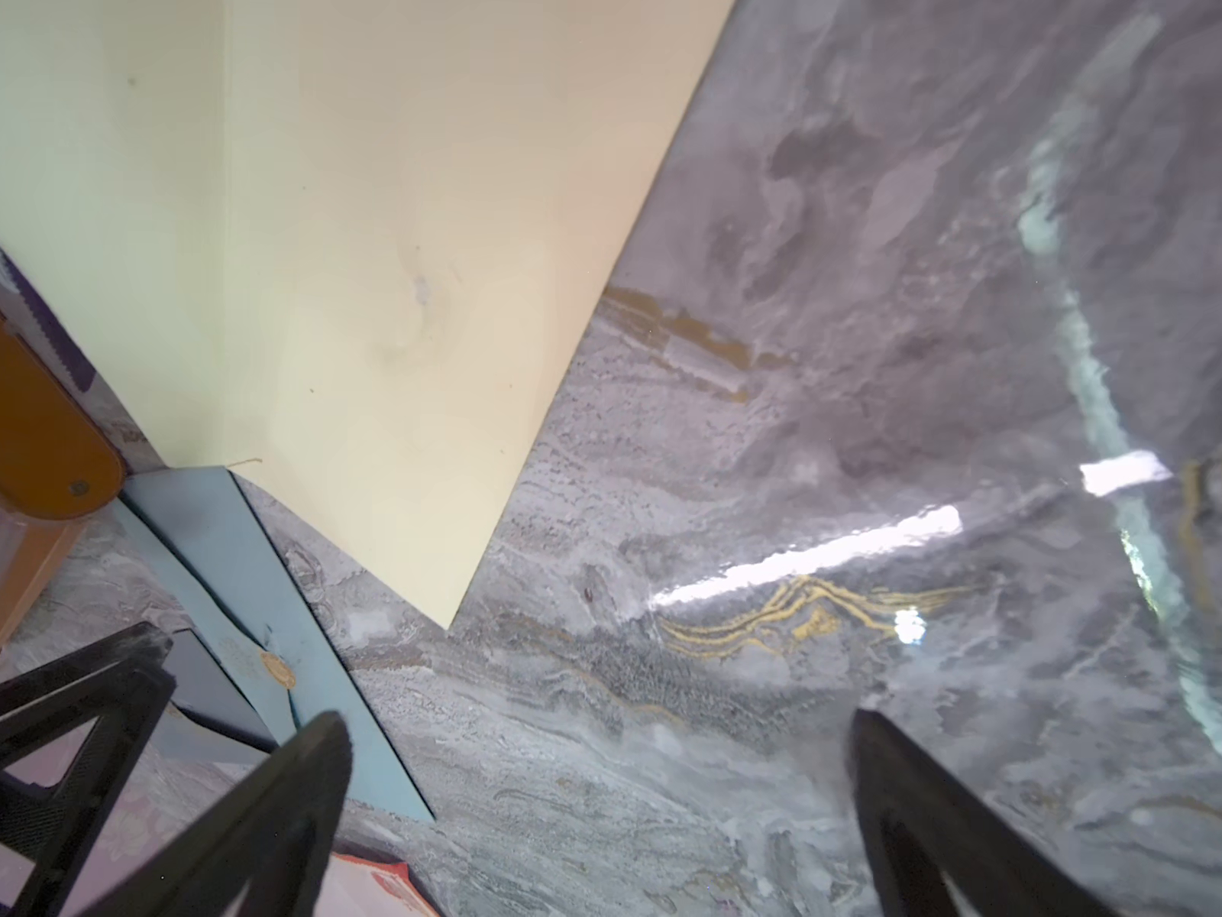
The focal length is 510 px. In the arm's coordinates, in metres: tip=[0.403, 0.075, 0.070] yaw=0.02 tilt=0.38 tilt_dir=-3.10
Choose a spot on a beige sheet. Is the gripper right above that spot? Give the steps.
Beige sheet: pixel (314, 205)
Going straight down, the gripper lands at: (676, 548)
Gap right in the image: about -0.104 m
Gap up in the image: about 0.080 m
Image right, in the arm's axes = (cos(yaw), sin(yaw)) = (cos(0.02), sin(0.02)) = (1.000, 0.020)
Image up, in the arm's axes = (-sin(yaw), cos(yaw)) = (-0.020, 1.000)
Move = gap right * image right + gap up * image up = -0.104 * (1.000, 0.020) + 0.080 * (-0.020, 1.000) = (-0.106, 0.078) m
New position = tip + move = (0.403, 0.075) + (-0.106, 0.078) = (0.297, 0.153) m
Distance to move = sqrt((-0.106)^2 + 0.078^2) = 0.132 m
Lined up (within 0.02 m)? 0.132 >= 0.02, so no
